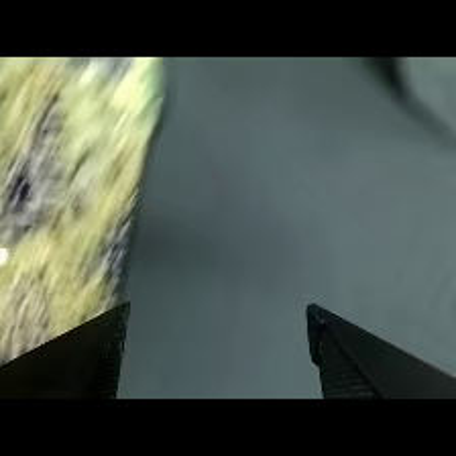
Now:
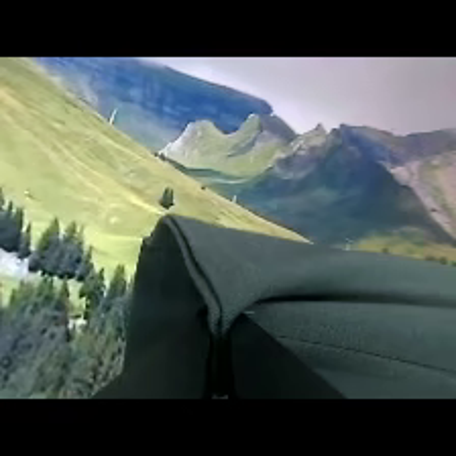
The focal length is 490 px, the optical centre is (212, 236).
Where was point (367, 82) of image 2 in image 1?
out of view
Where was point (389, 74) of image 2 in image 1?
out of view
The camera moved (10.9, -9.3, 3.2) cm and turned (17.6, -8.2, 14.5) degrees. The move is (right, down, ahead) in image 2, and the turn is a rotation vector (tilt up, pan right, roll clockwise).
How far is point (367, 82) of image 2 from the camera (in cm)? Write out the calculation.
Match in image 1: out of view, so can't triangulate
Depth by eye: about 41.5 cm
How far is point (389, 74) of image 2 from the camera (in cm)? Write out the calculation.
Match in image 1: out of view, so can't triangulate
Depth by eye: about 42.4 cm
